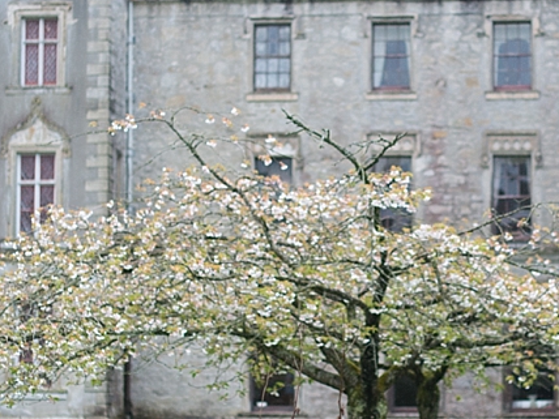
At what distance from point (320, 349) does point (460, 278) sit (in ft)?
5.92

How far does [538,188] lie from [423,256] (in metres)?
16.4

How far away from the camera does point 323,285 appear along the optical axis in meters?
14.4

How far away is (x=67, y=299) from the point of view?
51.8 feet

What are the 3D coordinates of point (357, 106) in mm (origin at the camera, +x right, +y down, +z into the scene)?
(1661, -2205, 31512)

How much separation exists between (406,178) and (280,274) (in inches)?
135

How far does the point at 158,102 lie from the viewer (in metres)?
32.2

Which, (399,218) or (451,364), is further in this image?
(399,218)

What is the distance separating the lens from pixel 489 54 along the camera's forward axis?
31258 mm

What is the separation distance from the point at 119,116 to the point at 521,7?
8.87m

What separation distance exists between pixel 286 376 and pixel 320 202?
1043 cm

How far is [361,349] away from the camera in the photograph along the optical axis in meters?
15.3

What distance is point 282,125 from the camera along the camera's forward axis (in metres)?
31.6

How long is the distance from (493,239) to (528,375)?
176 centimetres

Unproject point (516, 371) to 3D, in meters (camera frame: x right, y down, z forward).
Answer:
(2.85, 1.95, 17.67)

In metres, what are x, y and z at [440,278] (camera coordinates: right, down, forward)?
(1.64, 0.70, 14.95)

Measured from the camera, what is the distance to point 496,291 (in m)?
15.1

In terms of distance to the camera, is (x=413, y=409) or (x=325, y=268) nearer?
(x=325, y=268)

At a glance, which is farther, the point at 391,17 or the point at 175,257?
the point at 391,17

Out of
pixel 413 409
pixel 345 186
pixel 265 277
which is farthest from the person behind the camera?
pixel 413 409

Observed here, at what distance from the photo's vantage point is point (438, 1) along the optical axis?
31449mm

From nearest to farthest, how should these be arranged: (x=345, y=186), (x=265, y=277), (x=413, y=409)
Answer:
(x=265, y=277), (x=345, y=186), (x=413, y=409)

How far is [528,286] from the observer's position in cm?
1599
